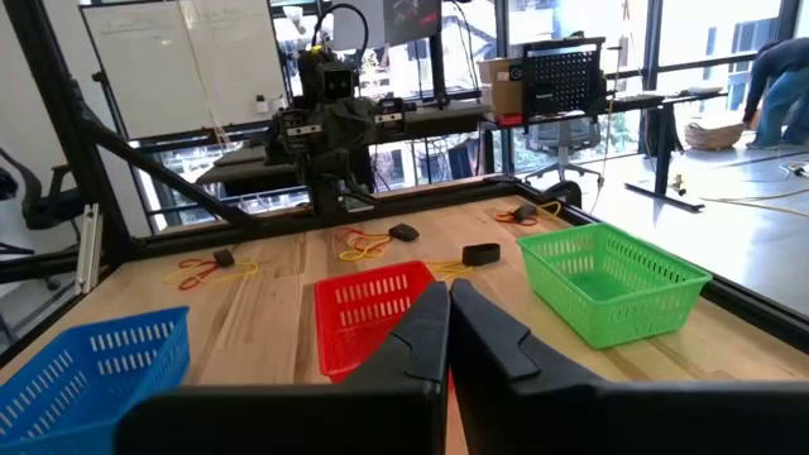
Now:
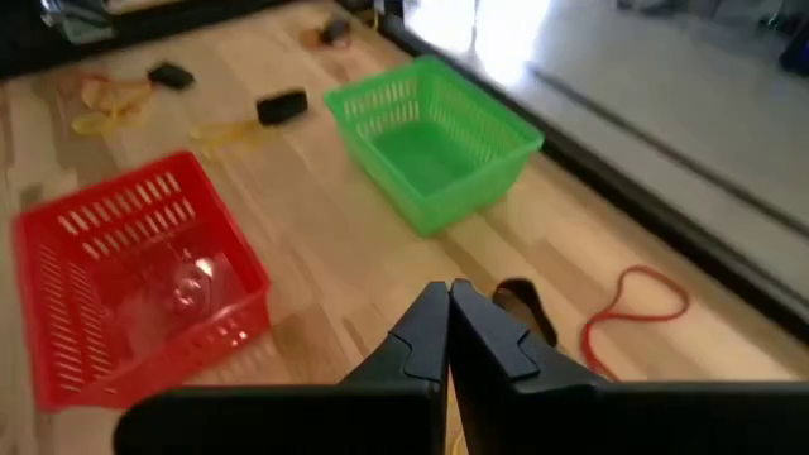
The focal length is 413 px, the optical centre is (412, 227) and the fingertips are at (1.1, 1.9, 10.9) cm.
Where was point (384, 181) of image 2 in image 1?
[561, 299]
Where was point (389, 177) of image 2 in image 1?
[567, 291]
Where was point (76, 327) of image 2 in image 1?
[332, 351]
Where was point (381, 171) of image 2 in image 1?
[556, 288]
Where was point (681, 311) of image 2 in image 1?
out of view
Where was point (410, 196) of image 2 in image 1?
[581, 303]
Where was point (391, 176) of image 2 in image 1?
[568, 289]
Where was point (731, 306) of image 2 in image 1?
out of view
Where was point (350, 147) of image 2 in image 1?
[532, 282]
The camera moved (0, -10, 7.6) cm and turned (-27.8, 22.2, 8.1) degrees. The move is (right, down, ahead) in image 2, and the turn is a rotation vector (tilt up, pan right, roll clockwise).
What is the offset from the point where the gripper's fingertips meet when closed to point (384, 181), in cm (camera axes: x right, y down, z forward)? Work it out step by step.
Match in image 1: (561, 299)
Lens distortion: small
Without the rotation = (561, 299) rotated by (27.8, -22.2, -8.1) degrees = (389, 83)
Shift in y = 83 - 181 = -98 px
Pixels from centre = 83 - 227 = -144 px
Depth = (focal length · move down - pixels from centre · move ahead) / shift = (413 · (-10) - (-144) · 7.6) / (-98) = (-4130 - (-1094.4)) / (-98) = -3035.6 / (-98) = 31.0 cm
Right of the camera = (x - centre x) · depth / focal length = (384 - 412) · 31.0 / 413 = -2.1 cm
Down from the camera = (y - centre y) · depth / focal length = (181 - 227) · 31.0 / 413 = -3.5 cm
From the fingertips = (right, down, depth) - fingertips = (-2.1, -3.5, 31.0) - (1.1, 1.9, 10.9) = (-3.2, -5.4, 20.1) cm
Between the fingers? no
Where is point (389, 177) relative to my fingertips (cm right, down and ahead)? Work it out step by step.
Match in image 1: (567, 291)
Lens distortion: small
Without the rotation = (567, 291) rotated by (27.8, -22.2, -8.1) degrees = (394, 74)
Shift in y = 74 - 177 = -103 px
Pixels from centre = 74 - 227 = -153 px
Depth = (focal length · move down - pixels from centre · move ahead) / shift = (413 · (-10) - (-153) · 7.6) / (-103) = (-4130 - (-1162.8)) / (-103) = -2967.2 / (-103) = 28.8 cm
Right of the camera = (x - centre x) · depth / focal length = (389 - 412) · 28.8 / 413 = -1.6 cm
Down from the camera = (y - centre y) · depth / focal length = (177 - 227) · 28.8 / 413 = -3.5 cm
From the fingertips = (right, down, depth) - fingertips = (-1.6, -3.5, 28.8) - (1.1, 1.9, 10.9) = (-2.7, -5.4, 17.9) cm
Between the fingers? no
